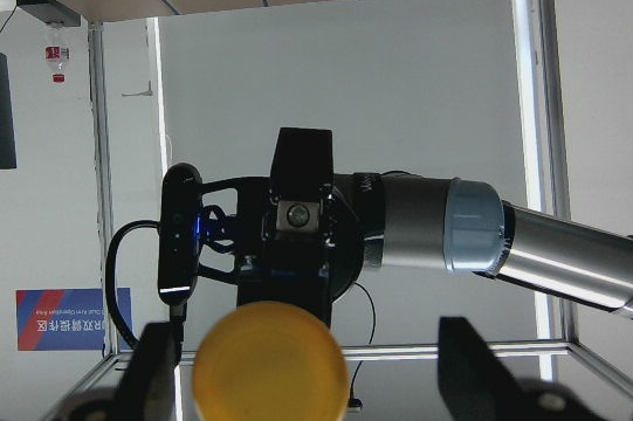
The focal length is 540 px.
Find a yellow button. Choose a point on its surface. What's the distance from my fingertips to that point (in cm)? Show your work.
Where the fingertips would meet: at (304, 342), depth ≈ 16.0 cm
Yellow button: at (270, 368), depth ≈ 14.7 cm
Ahead = object depth − fingertip depth = 14.7 − 16.0 = -1.3 cm
Right of the fingertips ≈ -1.0 cm
Down from the fingertips ≈ 0.3 cm
Distance = √(ahead² + right² + down²) = √((-1.3)² + (-1.0)² + 0.3²) = 1.7 cm
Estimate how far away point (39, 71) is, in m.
2.613
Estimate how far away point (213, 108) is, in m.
2.541
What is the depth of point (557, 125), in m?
1.360
